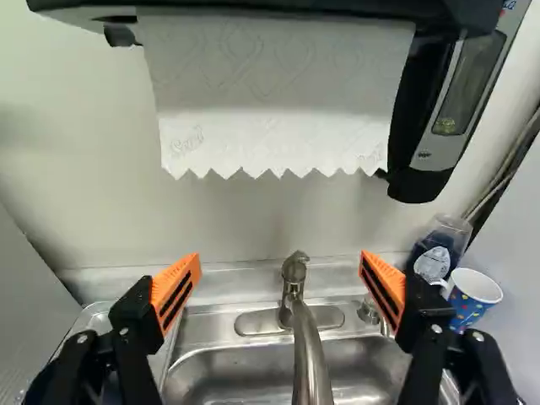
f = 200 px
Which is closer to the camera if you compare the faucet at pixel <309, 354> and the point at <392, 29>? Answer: the point at <392, 29>
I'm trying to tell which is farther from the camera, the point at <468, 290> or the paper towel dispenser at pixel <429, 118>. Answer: the point at <468, 290>
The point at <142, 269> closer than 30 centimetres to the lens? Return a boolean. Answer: false
